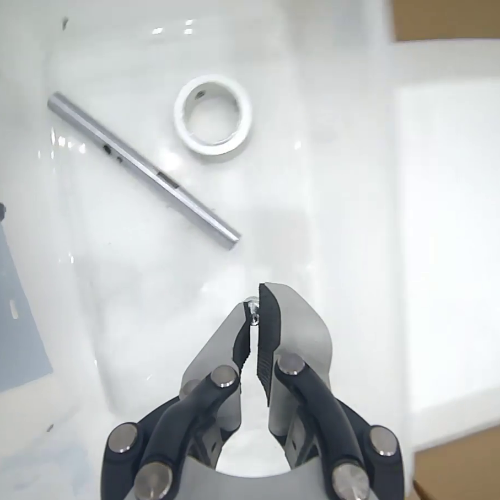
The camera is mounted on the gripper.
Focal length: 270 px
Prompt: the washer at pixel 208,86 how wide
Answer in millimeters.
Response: A gripper closing on the washer at pixel 208,86 needs an opening of about 52 mm.

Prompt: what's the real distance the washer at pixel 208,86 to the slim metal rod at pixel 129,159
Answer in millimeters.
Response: The actual distance between the washer at pixel 208,86 and the slim metal rod at pixel 129,159 is close to 74 mm.

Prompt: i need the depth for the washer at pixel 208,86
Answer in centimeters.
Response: The camera sees the washer at pixel 208,86 at a depth of 17.6 cm.

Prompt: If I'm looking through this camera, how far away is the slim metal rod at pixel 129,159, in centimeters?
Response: The range from the camera to the slim metal rod at pixel 129,159 is 18.4 cm.

